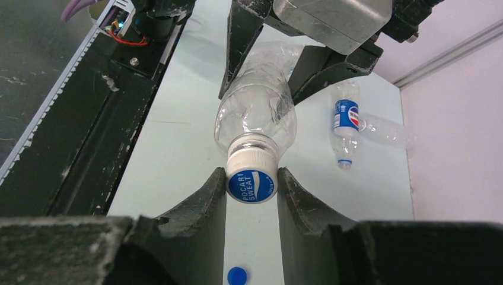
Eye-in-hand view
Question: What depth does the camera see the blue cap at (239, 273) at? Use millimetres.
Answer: around 410 mm

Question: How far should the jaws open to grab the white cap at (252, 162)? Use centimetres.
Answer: around 2.8 cm

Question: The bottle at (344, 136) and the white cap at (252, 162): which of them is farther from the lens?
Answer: the bottle

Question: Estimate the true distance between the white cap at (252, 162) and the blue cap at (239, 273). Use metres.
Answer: around 0.342 m

